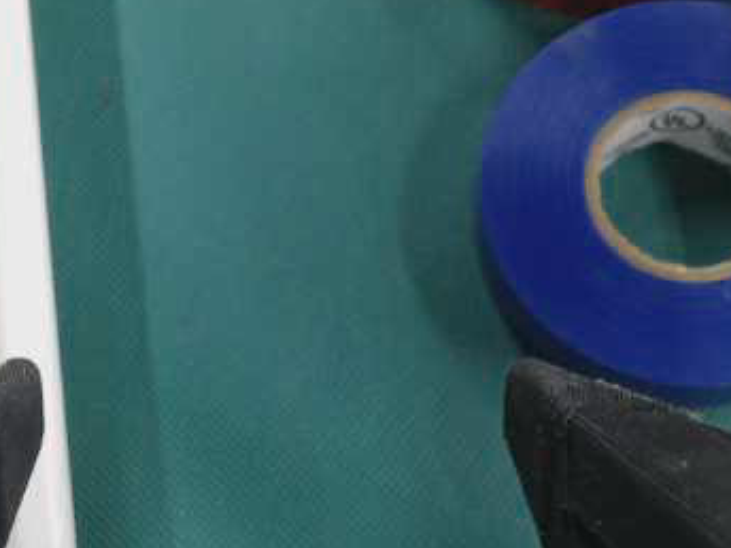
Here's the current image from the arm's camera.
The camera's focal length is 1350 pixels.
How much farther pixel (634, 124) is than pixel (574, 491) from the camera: 12.6 centimeters.
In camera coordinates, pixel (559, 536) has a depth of 14.4 centimeters.
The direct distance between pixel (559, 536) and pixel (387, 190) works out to 13.8 centimeters.
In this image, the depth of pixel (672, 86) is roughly 26.1 centimeters.
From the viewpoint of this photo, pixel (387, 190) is 27.3 centimeters away.
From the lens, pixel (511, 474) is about 25.5 centimeters away.
